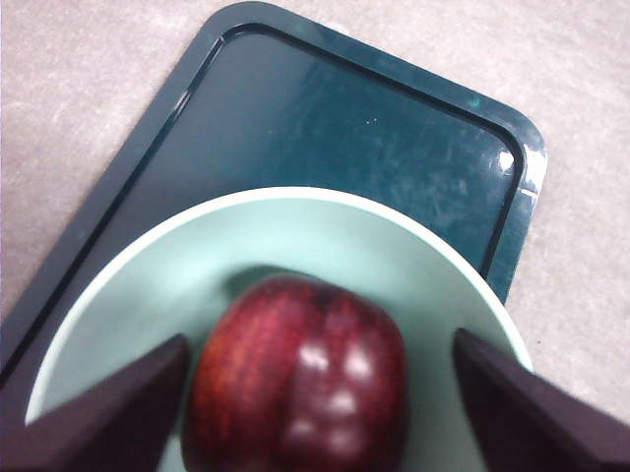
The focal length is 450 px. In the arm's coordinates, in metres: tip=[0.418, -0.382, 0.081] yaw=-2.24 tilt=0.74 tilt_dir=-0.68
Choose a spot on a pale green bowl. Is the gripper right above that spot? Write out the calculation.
Pale green bowl: pixel (325, 211)
Going straight down, the gripper lands at: (326, 343)
Offset right in the picture ~ -0.001 m
Offset up in the picture ~ 0.036 m
Picture right, in the arm's axes = (cos(yaw), sin(yaw)) = (cos(-2.24), sin(-2.24)) = (-0.620, -0.784)
Picture up, in the arm's axes = (-sin(yaw), cos(yaw)) = (0.784, -0.620)
Move = offset right * picture right + offset up * picture up = -0.001 * (-0.620, -0.784) + 0.036 * (0.784, -0.620) = (0.029, -0.022) m
Target = tip + move = (0.418, -0.382) + (0.029, -0.022) = (0.447, -0.404) m
Distance to move = sqrt(0.029**2 + (-0.022)**2) = 0.036 m
Lined up (within 0.02 m)? 0.036 >= 0.02, so no
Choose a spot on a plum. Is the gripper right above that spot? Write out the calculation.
Plum: pixel (296, 383)
Going straight down, the gripper lands at: (326, 343)
Offset right in the picture ~ -0.008 m
Offset up in the picture ~ -0.011 m
Picture right, in the arm's axes = (cos(yaw), sin(yaw)) = (cos(-2.24), sin(-2.24)) = (-0.620, -0.784)
Picture up, in the arm's axes = (-sin(yaw), cos(yaw)) = (0.784, -0.620)
Move = offset right * picture right + offset up * picture up = -0.008 * (-0.620, -0.784) + (-0.011) * (0.784, -0.620) = (-0.004, 0.013) m
Target = tip + move = (0.418, -0.382) + (-0.004, 0.013) = (0.414, -0.369) m
Distance to move = sqrt((-0.004)**2 + 0.013**2) = 0.014 m
Lined up (within 0.02 m)? 0.014 < 0.02, so yes
